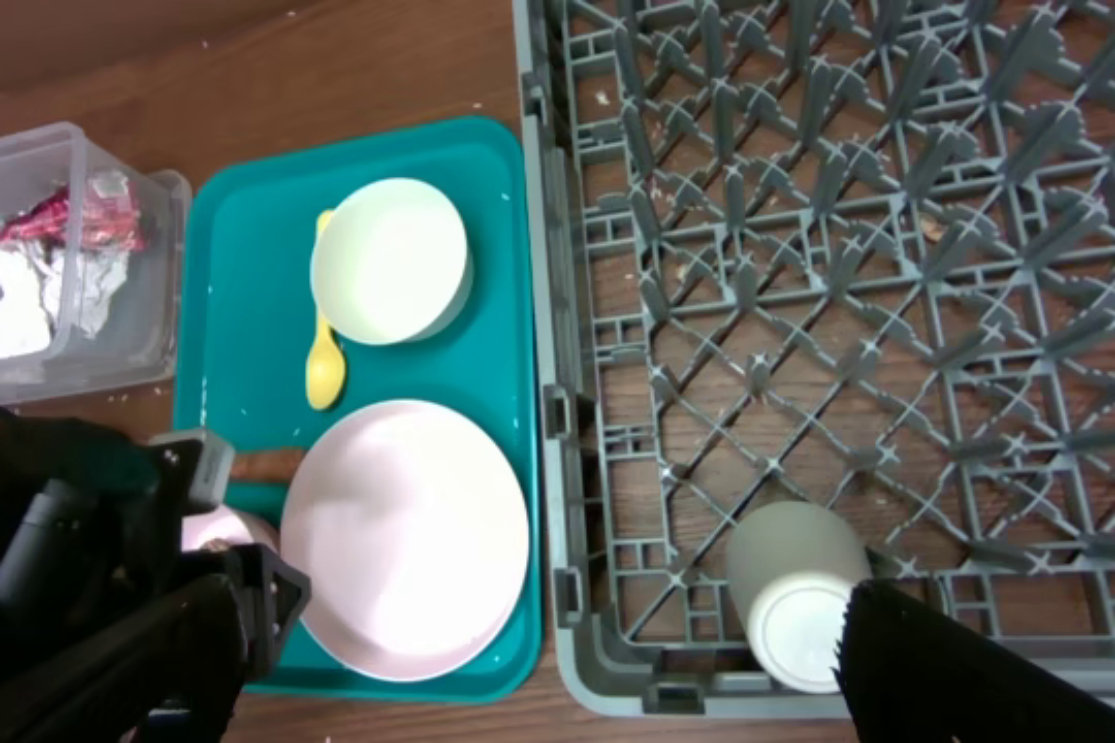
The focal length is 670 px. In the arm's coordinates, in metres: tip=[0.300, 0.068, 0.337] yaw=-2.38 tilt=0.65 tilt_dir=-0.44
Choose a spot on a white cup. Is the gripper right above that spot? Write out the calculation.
White cup: at (800, 566)
Spot straight below the gripper: (688, 515)
Offset right in the picture ≈ 0.056 m
Offset up in the picture ≈ -0.017 m
Picture right, in the arm's axes = (cos(yaw), sin(yaw)) = (cos(-2.38), sin(-2.38)) = (-0.724, -0.690)
Picture up, in the arm's axes = (-sin(yaw), cos(yaw)) = (0.690, -0.724)
Move = offset right × picture right + offset up × picture up = 0.056 × (-0.724, -0.690) + (-0.017) × (0.690, -0.724) = (-0.052, -0.026) m
New position = tip + move = (0.300, 0.068) + (-0.052, -0.026) = (0.248, 0.042) m
Distance to move = √((-0.052)² + (-0.026)²) = 0.058 m
Lined up (within 0.02 m)? 0.058 ≥ 0.02, so no
